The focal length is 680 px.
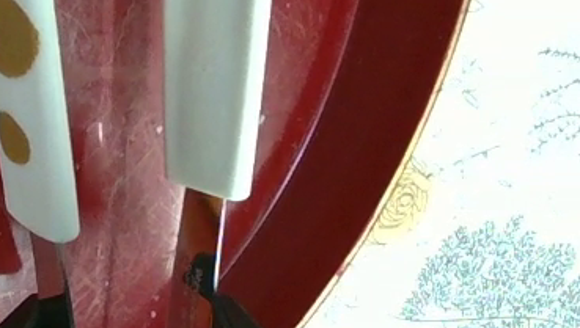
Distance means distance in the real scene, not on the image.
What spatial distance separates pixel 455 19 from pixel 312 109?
4.1 cm

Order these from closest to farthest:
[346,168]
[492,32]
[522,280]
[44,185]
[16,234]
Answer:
[44,185]
[16,234]
[346,168]
[492,32]
[522,280]

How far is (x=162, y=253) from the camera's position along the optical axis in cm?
17.5

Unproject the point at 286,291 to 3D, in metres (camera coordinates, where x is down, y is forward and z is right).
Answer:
(0.033, 0.178, -0.001)

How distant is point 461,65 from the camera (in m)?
0.215

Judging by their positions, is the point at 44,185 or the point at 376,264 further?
the point at 376,264

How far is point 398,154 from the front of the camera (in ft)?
0.572

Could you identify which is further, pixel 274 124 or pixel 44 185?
pixel 274 124

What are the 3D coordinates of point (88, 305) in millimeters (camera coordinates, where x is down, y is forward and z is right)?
(36, 166, -51)

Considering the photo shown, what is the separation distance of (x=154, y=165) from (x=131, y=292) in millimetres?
36

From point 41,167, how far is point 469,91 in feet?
0.486

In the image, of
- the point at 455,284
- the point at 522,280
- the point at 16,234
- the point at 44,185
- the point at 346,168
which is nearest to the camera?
the point at 44,185

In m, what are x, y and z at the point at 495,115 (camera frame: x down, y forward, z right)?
(-0.015, 0.232, 0.063)

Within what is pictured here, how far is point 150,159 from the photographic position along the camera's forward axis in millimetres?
163

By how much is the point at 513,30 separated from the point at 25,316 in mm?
167

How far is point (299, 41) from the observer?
17.7 cm

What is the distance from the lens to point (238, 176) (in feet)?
0.426

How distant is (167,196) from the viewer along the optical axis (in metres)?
0.170

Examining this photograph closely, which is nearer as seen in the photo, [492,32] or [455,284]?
[492,32]

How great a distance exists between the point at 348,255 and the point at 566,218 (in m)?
0.137

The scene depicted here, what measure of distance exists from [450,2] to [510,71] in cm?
7.0

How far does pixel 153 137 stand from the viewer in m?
0.162

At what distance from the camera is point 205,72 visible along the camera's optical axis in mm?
121
